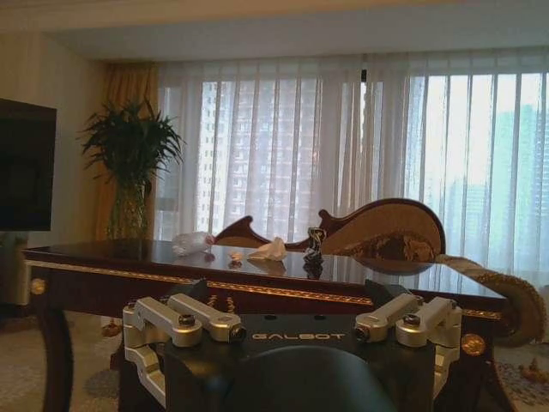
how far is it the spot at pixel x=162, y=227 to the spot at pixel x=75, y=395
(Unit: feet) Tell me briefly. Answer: roughly 6.1 feet
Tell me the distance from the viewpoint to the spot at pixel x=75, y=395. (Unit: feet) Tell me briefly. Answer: About 5.3 feet.
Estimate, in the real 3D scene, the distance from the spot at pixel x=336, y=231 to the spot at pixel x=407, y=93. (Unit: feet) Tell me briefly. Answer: About 4.7 feet, straight-line.
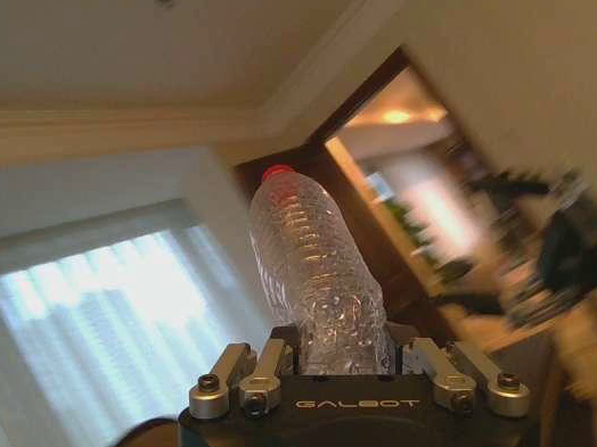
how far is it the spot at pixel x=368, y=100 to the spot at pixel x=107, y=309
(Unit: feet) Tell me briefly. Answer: roughly 6.8 feet
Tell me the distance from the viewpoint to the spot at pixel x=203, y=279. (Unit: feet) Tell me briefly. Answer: About 10.9 feet.
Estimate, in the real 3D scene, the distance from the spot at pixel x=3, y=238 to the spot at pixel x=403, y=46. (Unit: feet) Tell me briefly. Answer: About 8.4 feet, straight-line.
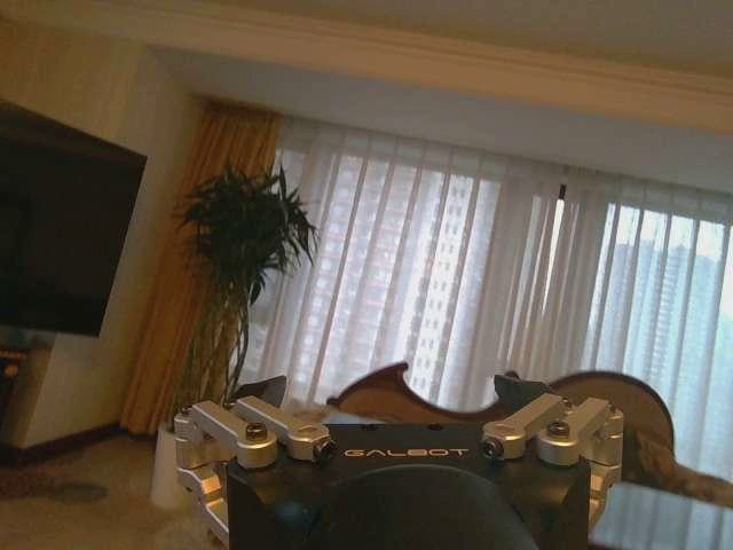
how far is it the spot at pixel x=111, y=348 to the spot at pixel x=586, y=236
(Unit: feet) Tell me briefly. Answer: roughly 10.0 feet
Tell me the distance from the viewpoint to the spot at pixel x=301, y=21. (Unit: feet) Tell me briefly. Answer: About 7.3 feet.
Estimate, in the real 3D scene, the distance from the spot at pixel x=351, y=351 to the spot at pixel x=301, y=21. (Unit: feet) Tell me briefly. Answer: About 6.2 feet, straight-line.
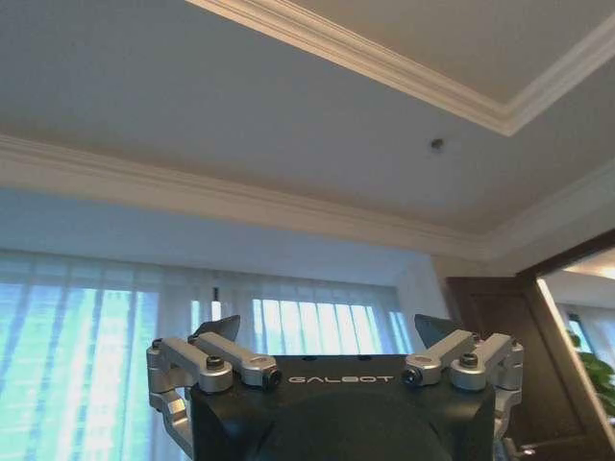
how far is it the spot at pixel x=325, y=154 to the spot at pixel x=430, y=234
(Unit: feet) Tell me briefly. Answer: roughly 4.1 feet
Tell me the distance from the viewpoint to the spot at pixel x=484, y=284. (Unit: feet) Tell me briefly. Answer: About 8.5 feet.
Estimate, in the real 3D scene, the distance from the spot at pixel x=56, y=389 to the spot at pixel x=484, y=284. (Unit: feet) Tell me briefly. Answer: About 8.9 feet, straight-line.
